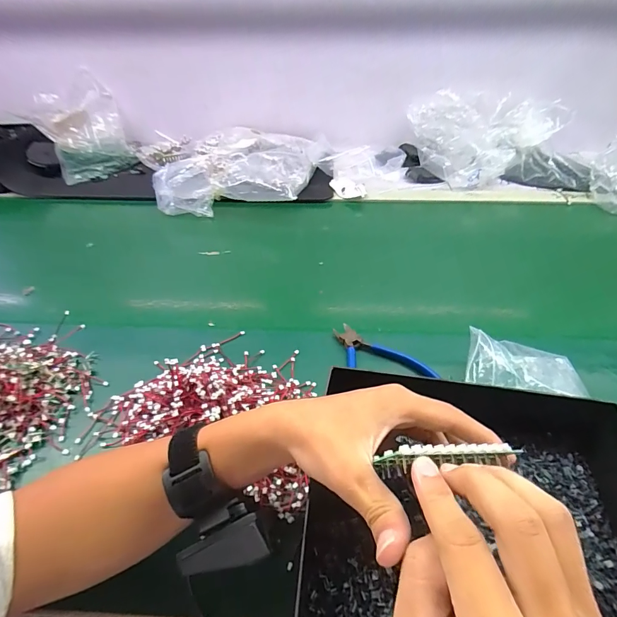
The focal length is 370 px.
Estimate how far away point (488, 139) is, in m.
0.82
